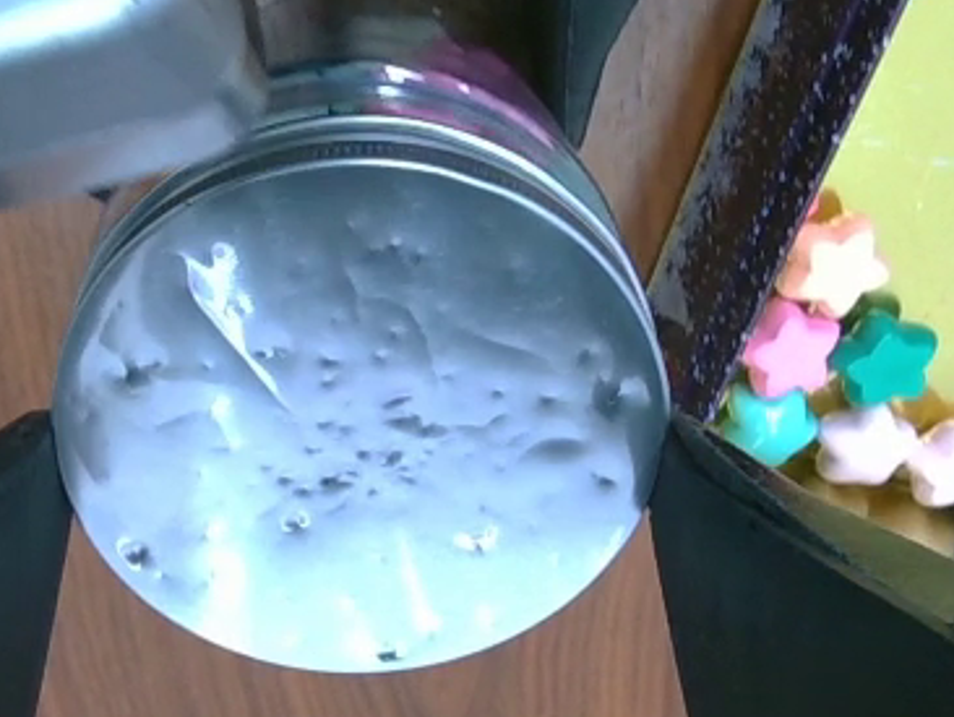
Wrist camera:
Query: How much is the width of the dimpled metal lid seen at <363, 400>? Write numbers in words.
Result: Eight centimetres
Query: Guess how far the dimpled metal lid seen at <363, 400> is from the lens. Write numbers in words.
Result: Fourteen centimetres
